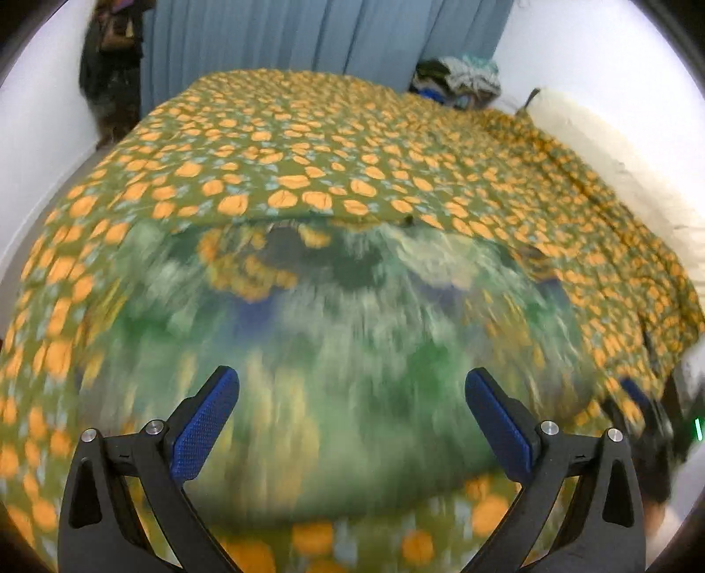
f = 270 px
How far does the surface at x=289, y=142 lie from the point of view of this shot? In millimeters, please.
about 502 millimetres
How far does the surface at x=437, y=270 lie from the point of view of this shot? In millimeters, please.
about 250 millimetres
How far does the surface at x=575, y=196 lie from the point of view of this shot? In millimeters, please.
about 784 millimetres
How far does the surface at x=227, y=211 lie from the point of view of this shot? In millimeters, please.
about 337 millimetres
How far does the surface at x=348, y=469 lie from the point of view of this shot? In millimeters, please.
about 135 millimetres
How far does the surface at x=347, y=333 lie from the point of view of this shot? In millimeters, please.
about 187 millimetres
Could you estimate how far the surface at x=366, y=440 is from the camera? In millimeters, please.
about 145 millimetres
